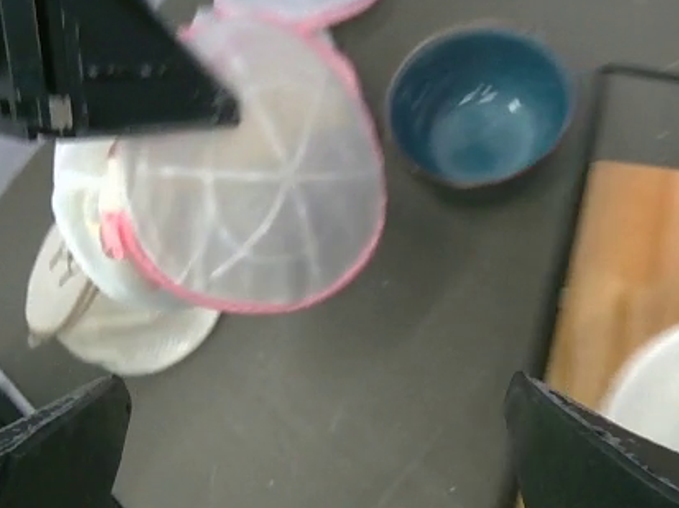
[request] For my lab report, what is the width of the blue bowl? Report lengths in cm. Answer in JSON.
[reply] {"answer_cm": 13.0}
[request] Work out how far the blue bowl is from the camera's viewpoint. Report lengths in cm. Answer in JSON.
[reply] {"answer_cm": 53.9}
